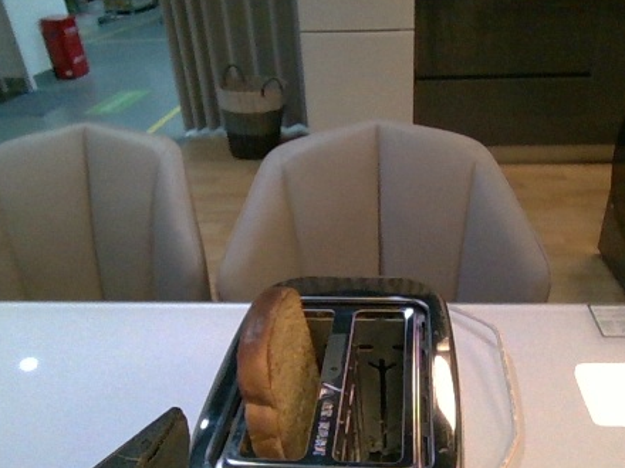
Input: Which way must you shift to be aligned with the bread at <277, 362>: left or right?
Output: Left, I think.
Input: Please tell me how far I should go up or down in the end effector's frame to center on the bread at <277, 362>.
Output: Move 0.121 m down.
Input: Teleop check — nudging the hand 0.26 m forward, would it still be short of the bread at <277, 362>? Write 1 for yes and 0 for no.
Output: 0
